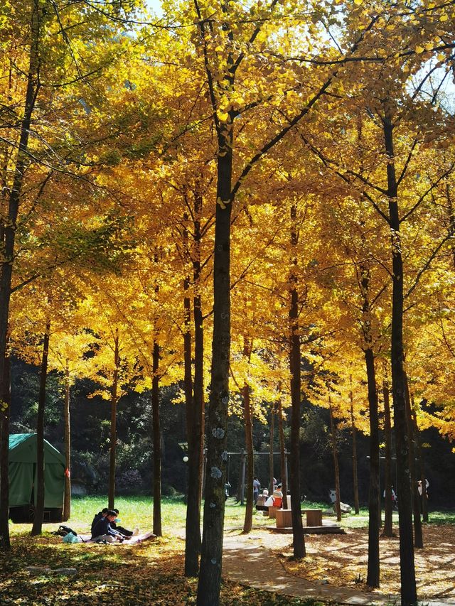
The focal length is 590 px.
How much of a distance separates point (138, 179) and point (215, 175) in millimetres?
1405

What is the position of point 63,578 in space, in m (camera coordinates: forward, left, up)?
(7.71, 2.15, -3.62)

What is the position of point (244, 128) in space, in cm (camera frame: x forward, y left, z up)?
(805, -23, 239)

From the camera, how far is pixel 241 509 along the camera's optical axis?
25719 millimetres

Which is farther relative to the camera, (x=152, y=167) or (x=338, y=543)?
(x=338, y=543)

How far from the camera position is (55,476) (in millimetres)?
19453

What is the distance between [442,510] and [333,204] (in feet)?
96.1

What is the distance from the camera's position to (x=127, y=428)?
37094 mm

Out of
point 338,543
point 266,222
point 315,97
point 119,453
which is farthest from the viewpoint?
point 119,453

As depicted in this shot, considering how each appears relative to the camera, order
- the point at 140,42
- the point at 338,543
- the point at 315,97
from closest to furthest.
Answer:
the point at 315,97 < the point at 140,42 < the point at 338,543

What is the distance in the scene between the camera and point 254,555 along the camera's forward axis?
12.4 meters

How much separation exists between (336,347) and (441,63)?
8706mm

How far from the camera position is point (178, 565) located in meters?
10.4

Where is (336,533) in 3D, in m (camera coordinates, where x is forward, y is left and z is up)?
(16.77, -3.11, -6.59)

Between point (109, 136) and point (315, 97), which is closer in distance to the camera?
point (315, 97)

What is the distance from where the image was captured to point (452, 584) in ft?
32.4

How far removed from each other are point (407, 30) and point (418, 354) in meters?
10.9

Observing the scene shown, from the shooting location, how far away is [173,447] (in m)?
39.2

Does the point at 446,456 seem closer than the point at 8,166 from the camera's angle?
No

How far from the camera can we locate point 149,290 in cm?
1209

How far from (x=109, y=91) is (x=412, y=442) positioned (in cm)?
1484

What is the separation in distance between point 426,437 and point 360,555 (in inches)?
1016

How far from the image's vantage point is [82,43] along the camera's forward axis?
8109 mm
